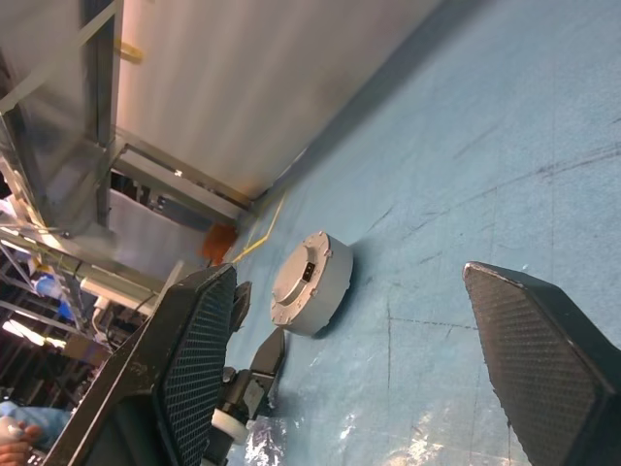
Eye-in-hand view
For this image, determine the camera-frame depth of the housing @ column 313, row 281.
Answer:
35.0cm
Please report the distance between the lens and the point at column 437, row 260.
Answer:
27.3cm
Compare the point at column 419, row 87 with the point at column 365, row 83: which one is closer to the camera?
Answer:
the point at column 419, row 87
